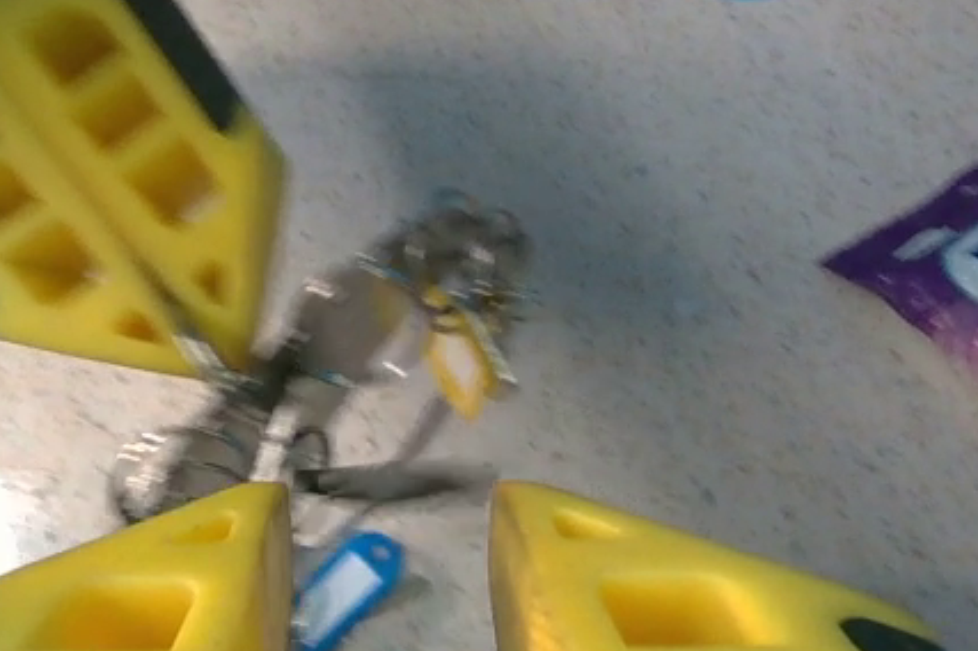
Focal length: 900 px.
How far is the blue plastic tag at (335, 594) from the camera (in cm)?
28.7
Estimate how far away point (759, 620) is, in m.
0.06
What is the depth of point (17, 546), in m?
0.31
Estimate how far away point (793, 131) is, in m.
0.39
